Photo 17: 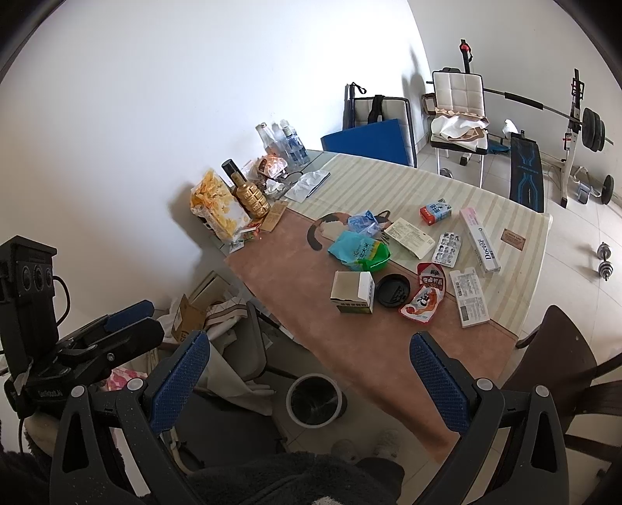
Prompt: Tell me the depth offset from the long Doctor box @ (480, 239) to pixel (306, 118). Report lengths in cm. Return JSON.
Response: {"value_cm": 59.8}

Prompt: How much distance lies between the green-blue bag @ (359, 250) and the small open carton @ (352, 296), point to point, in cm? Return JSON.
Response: {"value_cm": 17.1}

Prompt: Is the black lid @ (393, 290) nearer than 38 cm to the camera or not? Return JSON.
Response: {"value": false}

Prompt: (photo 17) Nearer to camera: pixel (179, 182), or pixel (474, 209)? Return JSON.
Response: {"value": "pixel (474, 209)"}

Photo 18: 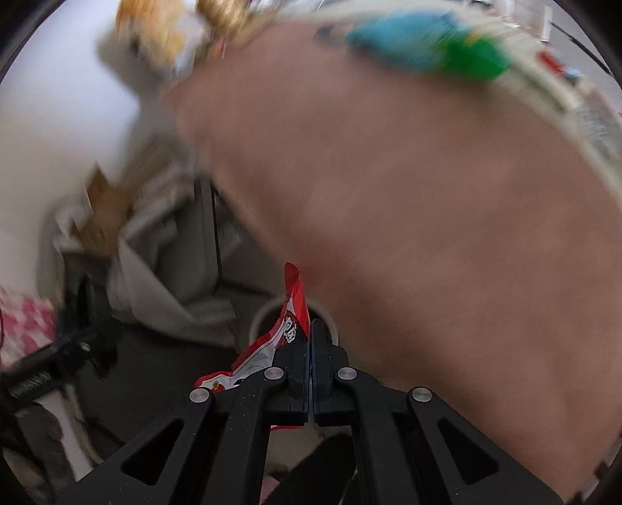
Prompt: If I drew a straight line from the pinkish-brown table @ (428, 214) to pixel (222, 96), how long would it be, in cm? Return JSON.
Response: {"value_cm": 27.6}

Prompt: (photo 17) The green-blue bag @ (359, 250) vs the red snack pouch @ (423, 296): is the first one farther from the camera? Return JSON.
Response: {"value": true}

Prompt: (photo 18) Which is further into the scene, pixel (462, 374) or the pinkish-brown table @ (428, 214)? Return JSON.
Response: {"value": "pinkish-brown table @ (428, 214)"}

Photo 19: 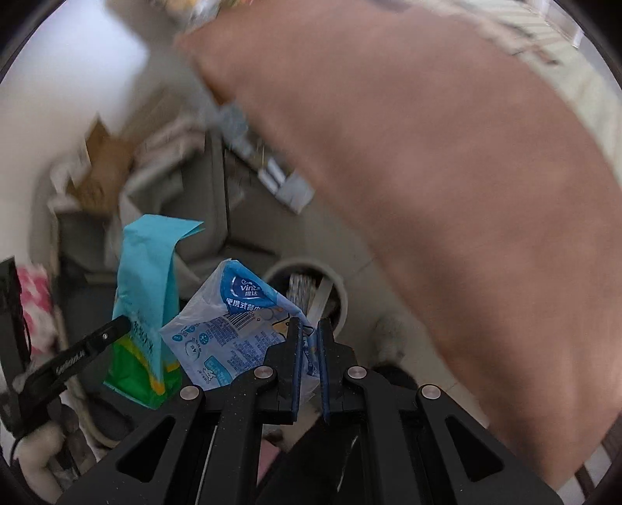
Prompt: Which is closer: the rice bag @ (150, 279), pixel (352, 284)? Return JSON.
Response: {"value": "rice bag @ (150, 279)"}

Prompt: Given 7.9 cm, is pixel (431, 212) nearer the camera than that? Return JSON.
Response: {"value": false}

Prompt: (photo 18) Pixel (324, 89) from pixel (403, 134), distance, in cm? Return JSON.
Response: {"value_cm": 9.7}

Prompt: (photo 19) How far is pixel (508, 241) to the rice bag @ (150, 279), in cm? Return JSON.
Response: {"value_cm": 24.1}

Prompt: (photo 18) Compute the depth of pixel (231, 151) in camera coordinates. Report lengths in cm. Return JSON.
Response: {"value_cm": 20.9}

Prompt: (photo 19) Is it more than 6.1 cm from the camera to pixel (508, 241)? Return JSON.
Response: {"value": true}

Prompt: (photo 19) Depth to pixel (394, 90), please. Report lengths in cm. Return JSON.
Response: {"value_cm": 13.1}

